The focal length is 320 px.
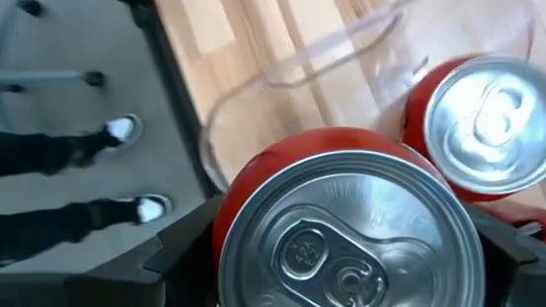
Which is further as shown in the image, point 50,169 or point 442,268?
point 50,169

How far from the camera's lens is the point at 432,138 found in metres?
0.129

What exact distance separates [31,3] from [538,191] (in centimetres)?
171.7

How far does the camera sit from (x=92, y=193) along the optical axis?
125.0 centimetres

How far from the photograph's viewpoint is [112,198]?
123.2 cm

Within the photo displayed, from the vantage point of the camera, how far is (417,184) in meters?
0.071

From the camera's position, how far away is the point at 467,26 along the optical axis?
0.238m

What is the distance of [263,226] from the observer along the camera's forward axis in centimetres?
7.4

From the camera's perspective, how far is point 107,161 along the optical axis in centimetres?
124.3

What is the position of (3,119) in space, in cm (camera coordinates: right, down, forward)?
(-109.3, -13.6, 134.6)

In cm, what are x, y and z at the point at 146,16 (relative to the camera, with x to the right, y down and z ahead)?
(-11.2, -12.2, 29.1)

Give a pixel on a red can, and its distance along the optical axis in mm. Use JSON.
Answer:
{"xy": [349, 243], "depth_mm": 72}

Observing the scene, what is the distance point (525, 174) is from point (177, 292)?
0.437ft

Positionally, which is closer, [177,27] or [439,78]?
[439,78]

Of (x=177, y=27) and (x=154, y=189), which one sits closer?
(x=177, y=27)

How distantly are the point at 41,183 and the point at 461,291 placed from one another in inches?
61.23

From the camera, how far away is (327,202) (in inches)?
2.87

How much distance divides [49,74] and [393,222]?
4.784 ft
